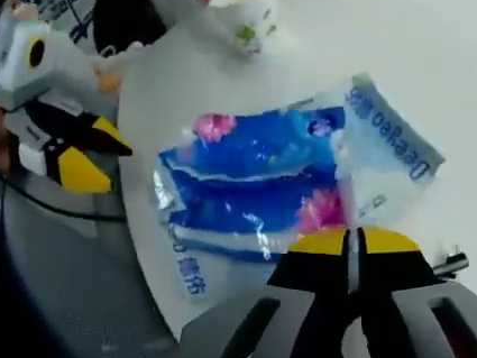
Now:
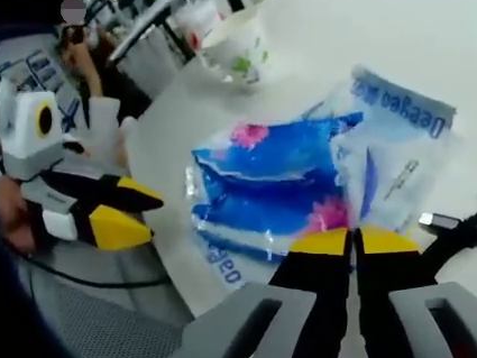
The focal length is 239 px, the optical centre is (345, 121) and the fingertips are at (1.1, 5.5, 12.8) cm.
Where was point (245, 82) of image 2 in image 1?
[245, 50]
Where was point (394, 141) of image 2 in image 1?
[371, 166]
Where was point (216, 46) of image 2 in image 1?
[223, 8]
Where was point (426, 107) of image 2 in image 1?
[415, 146]
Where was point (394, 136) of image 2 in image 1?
[373, 159]
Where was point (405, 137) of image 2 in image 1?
[384, 165]
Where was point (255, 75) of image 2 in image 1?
[257, 46]
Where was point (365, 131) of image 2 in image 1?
[346, 143]
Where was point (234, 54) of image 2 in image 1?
[238, 22]
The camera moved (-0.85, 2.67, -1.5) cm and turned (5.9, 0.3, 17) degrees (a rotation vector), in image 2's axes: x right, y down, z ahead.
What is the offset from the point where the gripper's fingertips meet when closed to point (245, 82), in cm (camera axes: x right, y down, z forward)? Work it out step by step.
Match in image 1: (245, 50)
Lens distortion: large, but it mostly cancels out here
Without the rotation = (245, 50) rotated by (-5.9, -0.3, -17) degrees = (233, 107)
Disparity in y = 107 - 82 = 25 px
Pixels from centre = 107 - 121 = -14 px
Depth = (focal length * move down - pixels from centre * move ahead) / disparity = (239 * 2.67 - (-14) * (-1.5)) / 25 = (638.13 - 21) / 25 = 617.13 / 25 = 24.7 cm
Right of the camera ≈ -11.2 cm
Down from the camera ≈ -4.4 cm
Offset = (right, down, depth) - fingertips = (-11.2, -4.4, 24.7) - (1.1, 5.5, 12.8) = (-12.3, -9.9, 11.9) cm
If I closed now, would that point be between the fingertips? no
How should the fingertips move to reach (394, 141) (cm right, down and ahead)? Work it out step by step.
Match in image 1: (371, 166)
Lens distortion: small
Without the rotation = (371, 166) rotated by (-5.9, -0.3, -17) degrees = (386, 182)
Disparity in y = 182 - 141 = 41 px
Pixels from centre = 182 - 121 = 61 px
Depth = (focal length * move down - pixels from centre * move ahead) / disparity = (239 * 2.67 - 61 * (-1.5)) / 41 = (638.13 - (-91.5)) / 41 = 729.63 / 41 = 17.8 cm
Right of the camera = (x - centre x) * depth / focal length = (394 - 345) * 17.8 / 239 = 3.6 cm
Down from the camera = (y - centre y) * depth / focal length = (141 - 121) * 17.8 / 239 = 1.5 cm
Offset = (right, down, depth) - fingertips = (3.6, 1.5, 17.8) - (1.1, 5.5, 12.8) = (2.5, -4.0, 5.0) cm
If I closed now, would that point be between the fingertips? no
